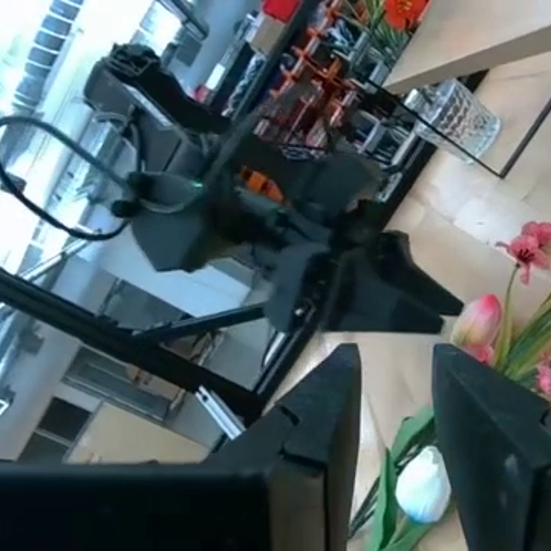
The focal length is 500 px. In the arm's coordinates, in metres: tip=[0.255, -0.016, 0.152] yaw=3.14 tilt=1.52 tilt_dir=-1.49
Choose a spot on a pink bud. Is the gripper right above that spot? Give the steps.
Pink bud: at (476, 323)
Spot straight below the gripper: right of the picture
Offset right in the picture ~ -0.058 m
Offset up in the picture ~ 0.227 m
Picture right, in the arm's axes = (cos(yaw), sin(yaw)) = (cos(3.14), sin(3.14)) = (-1.000, 0.002)
Picture up, in the arm's axes = (-sin(yaw), cos(yaw)) = (-0.002, -1.000)
Move = offset right * picture right + offset up * picture up = -0.058 * (-1.000, 0.002) + 0.227 * (-0.002, -1.000) = (0.058, -0.227) m
New position = tip + move = (0.255, -0.016) + (0.058, -0.227) = (0.313, -0.243) m
Length of the move = sqrt(0.058**2 + (-0.227)**2) = 0.234 m
Lined up (within 0.02 m)? 0.234 >= 0.02, so no
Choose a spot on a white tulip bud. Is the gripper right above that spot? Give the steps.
White tulip bud: at (423, 489)
Spot straight below the gripper: right of the picture
Offset right in the picture ~ -0.130 m
Offset up in the picture ~ 0.122 m
Picture right, in the arm's axes = (cos(yaw), sin(yaw)) = (cos(3.14), sin(3.14)) = (-1.000, 0.002)
Picture up, in the arm's axes = (-sin(yaw), cos(yaw)) = (-0.002, -1.000)
Move = offset right * picture right + offset up * picture up = -0.130 * (-1.000, 0.002) + 0.122 * (-0.002, -1.000) = (0.130, -0.122) m
New position = tip + move = (0.255, -0.016) + (0.130, -0.122) = (0.385, -0.138) m
Length of the move = sqrt(0.130**2 + (-0.122)**2) = 0.178 m
Lined up (within 0.02 m)? 0.178 >= 0.02, so no
